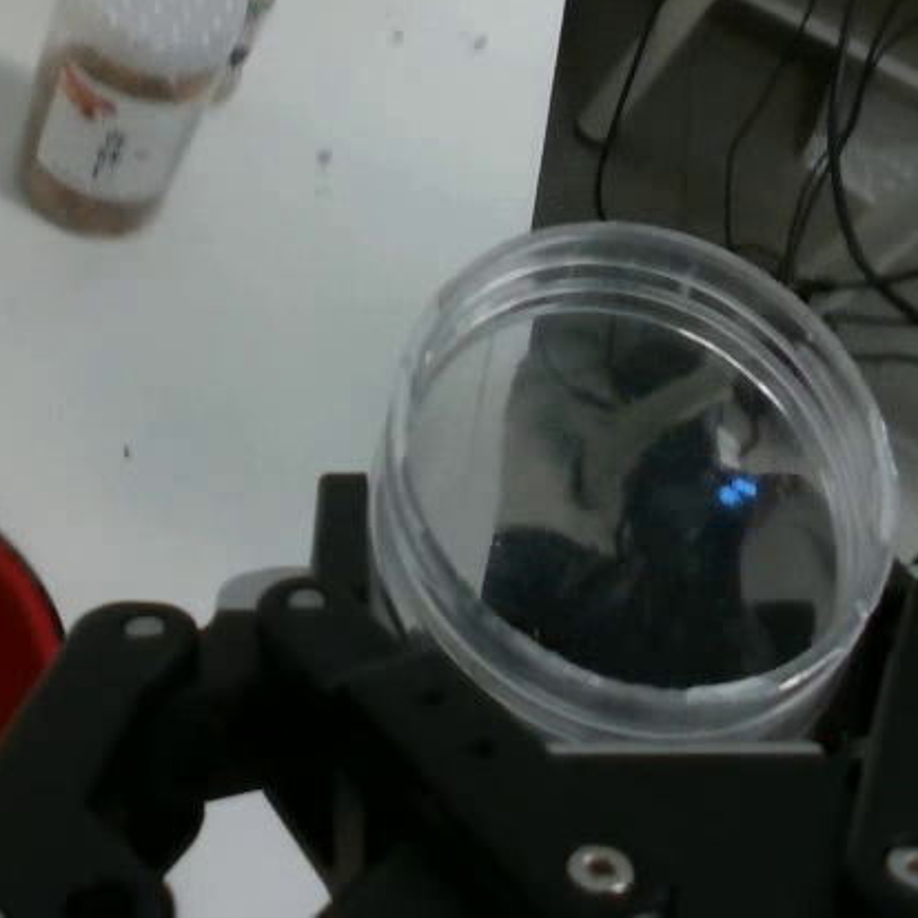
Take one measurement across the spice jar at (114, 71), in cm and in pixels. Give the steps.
Real size ≈ 5.8 cm
Edge pixels: (46, 51), (207, 99)
Apparent size = √((207 − 46)² + (99 − 51)²) = 168 px
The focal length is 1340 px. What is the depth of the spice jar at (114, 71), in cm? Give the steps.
Distance = focal length × real size / apparent size = 1340 × 5.8 / 168 = 46.3 cm
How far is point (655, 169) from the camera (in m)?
1.47
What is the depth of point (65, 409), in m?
0.50
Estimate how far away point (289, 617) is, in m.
0.14
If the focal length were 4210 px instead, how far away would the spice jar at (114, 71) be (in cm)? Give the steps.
Distance = focal length × real size / apparent size = 4210 × 5.8 / 168 = 145.3 cm
